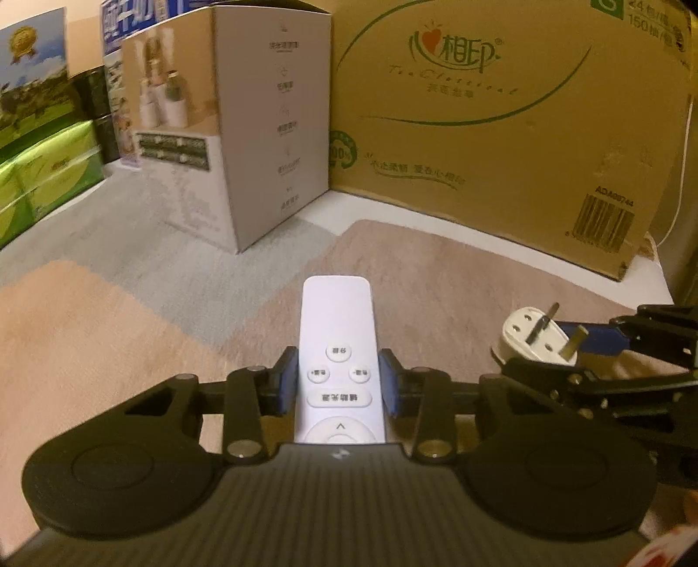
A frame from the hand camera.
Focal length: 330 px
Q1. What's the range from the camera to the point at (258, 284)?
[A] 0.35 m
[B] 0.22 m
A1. B

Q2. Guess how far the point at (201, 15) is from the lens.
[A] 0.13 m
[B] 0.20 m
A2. A

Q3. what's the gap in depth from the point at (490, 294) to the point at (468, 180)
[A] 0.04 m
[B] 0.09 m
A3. A

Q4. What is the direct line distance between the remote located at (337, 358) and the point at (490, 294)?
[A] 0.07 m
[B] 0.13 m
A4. B

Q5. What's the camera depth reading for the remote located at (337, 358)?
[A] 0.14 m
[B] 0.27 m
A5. A

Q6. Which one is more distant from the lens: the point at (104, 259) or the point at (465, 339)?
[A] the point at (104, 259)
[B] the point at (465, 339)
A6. A

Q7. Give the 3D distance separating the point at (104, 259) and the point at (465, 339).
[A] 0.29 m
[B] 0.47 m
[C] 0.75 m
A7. A

